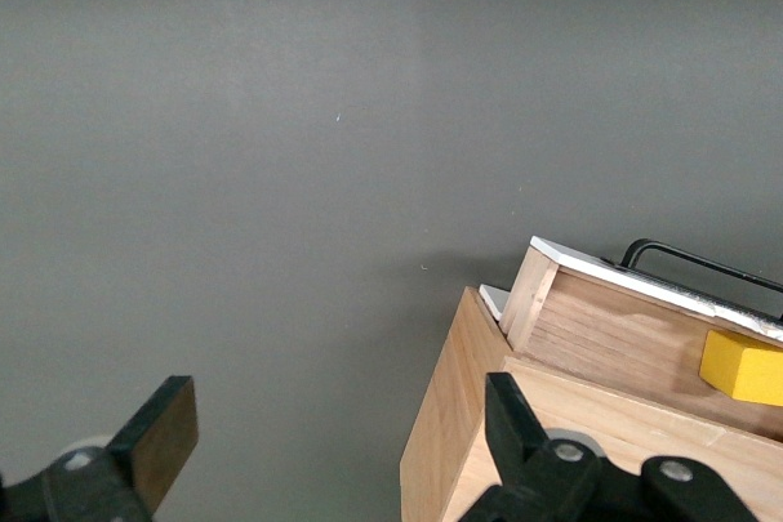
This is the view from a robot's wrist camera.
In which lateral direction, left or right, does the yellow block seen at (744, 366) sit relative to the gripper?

Right

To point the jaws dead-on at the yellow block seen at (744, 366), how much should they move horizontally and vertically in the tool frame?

Right 12.8 inches; down 3.4 inches

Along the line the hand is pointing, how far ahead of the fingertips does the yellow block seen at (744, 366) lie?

9.9 inches

